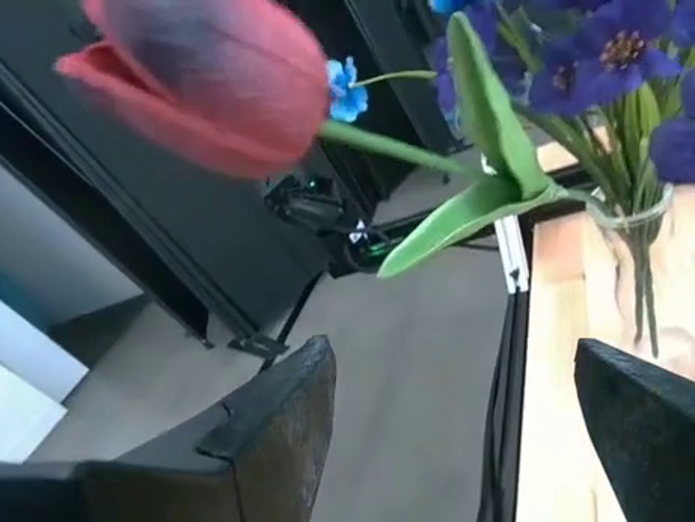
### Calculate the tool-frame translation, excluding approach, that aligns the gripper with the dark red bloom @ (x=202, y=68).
Move 5.6 cm to the left and 6.0 cm up.

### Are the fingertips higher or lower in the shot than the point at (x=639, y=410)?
The fingertips are higher in the shot.

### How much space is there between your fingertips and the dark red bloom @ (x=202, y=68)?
My estimate: 8.3 cm.

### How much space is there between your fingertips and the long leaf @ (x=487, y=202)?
My estimate: 9.4 cm.

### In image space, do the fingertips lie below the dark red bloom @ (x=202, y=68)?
Yes.

